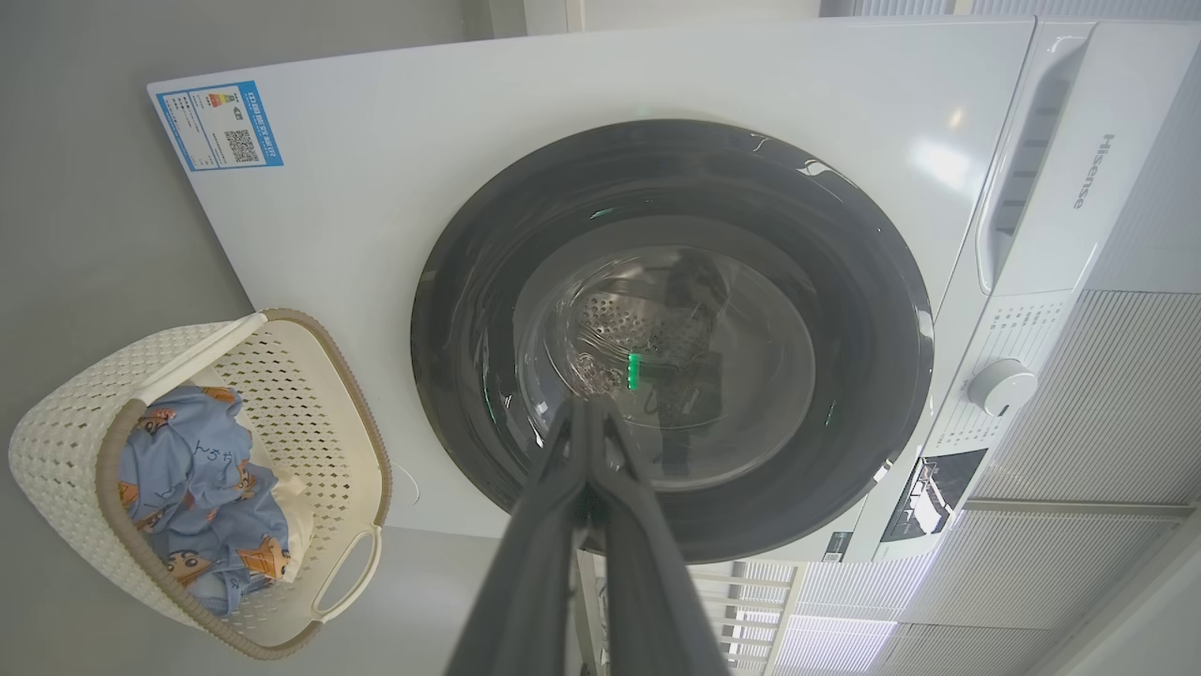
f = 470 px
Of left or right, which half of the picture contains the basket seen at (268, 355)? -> Left.
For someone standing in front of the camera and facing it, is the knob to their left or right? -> Left.
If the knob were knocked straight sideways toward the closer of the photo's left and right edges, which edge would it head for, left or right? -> Right.
